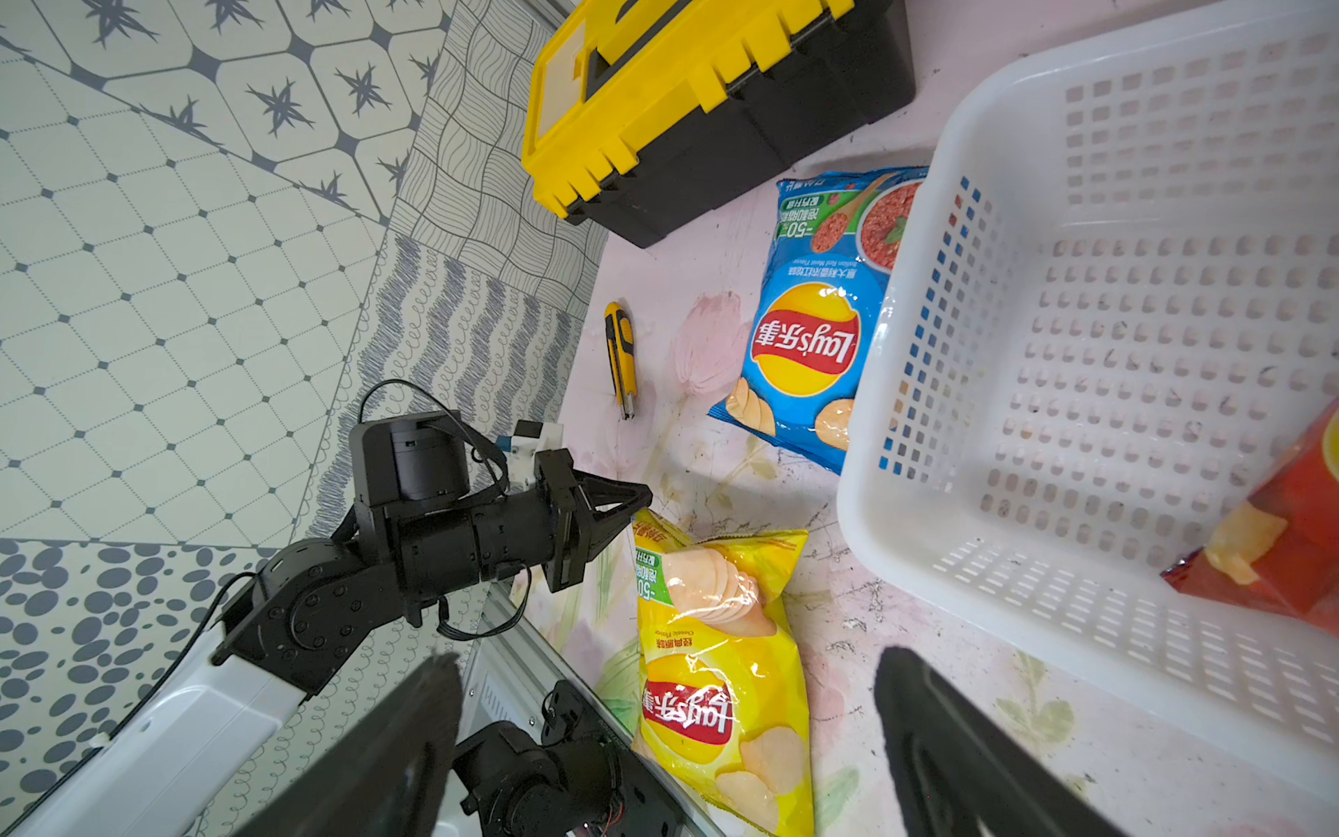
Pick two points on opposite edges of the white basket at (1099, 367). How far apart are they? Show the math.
Physical size ≈ 27.3 cm
Edge pixels: (1088, 40), (1088, 680)
Size in pixels = 680 - 40 = 640 px
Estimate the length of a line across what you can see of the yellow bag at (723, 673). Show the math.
Physical size ≈ 11.9 cm
Edge pixels: (642, 675), (802, 672)
Size in pixels = √((802 - 642)² + (675 - 672)²) = 160 px
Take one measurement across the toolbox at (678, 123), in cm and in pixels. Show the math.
Physical size ≈ 33.3 cm
Edge pixels: (526, 123), (865, 123)
Size in pixels = 865 - 526 = 339 px
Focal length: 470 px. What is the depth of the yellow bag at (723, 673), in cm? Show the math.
Depth = focal length · physical size / size in pixels = 470 · 11.9 / 160 = 35.0 cm
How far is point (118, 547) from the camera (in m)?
0.431
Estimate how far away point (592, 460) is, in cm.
59.5
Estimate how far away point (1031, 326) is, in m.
0.305
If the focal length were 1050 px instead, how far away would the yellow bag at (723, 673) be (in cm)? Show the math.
Depth = focal length · physical size / size in pixels = 1050 · 11.9 / 160 = 78.1 cm
